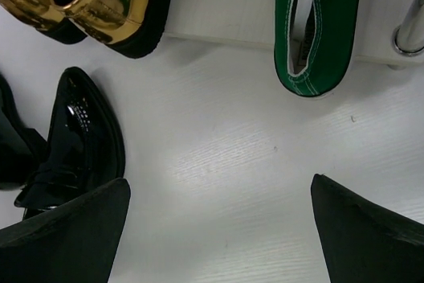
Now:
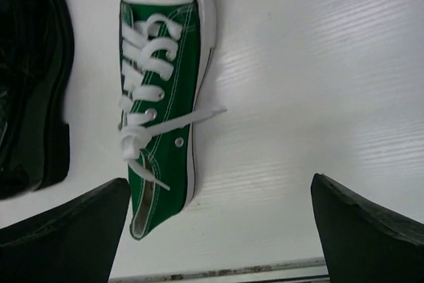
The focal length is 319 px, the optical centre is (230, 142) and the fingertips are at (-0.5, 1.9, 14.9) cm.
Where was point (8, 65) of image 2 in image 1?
[78, 187]
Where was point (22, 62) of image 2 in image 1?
[87, 183]
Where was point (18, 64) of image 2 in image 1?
[85, 185]
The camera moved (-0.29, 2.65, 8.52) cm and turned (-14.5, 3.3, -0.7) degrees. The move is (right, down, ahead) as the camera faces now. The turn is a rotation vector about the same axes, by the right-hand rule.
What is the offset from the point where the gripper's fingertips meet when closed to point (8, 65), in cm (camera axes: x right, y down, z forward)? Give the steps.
Same point in image 1: (78, 187)
Lens distortion: small
With the camera's turn undone = (78, 187) rotated by (14.5, -3.3, 0.7) degrees = (55, 104)
Shift in x = 55 - 8 = 47 px
Pixels from centre = 55 - 230 = -175 px
Depth = (focal length * move right - pixels from centre * move ahead) / shift = (319 * (-0.29) - (-175) * 8.52) / 47 = (-92.51 - (-1491)) / 47 = 1398.49 / 47 = 29.8 cm
Right of the camera: about -21.1 cm
Down from the camera: about -7.3 cm
Offset = (right, down, depth) - fingertips = (-21.1, -7.3, 29.8) - (-0.5, 1.9, 14.9) = (-20.6, -9.2, 14.9) cm
Between the fingers? no
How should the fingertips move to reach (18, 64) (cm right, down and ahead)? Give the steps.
Same point in image 1: (85, 185)
Lens distortion: small
With the camera's turn undone = (85, 185) rotated by (14.5, -3.3, 0.7) degrees = (62, 102)
Shift in x = 62 - 18 = 44 px
Pixels from centre = 62 - 230 = -168 px
Depth = (focal length * move right - pixels from centre * move ahead) / shift = (319 * (-0.29) - (-168) * 8.52) / 44 = (-92.51 - (-1431.36)) / 44 = 1338.85 / 44 = 30.4 cm
Right of the camera: about -20.5 cm
Down from the camera: about -7.5 cm
Offset = (right, down, depth) - fingertips = (-20.5, -7.5, 30.4) - (-0.5, 1.9, 14.9) = (-20.0, -9.4, 15.5) cm
Between the fingers? no
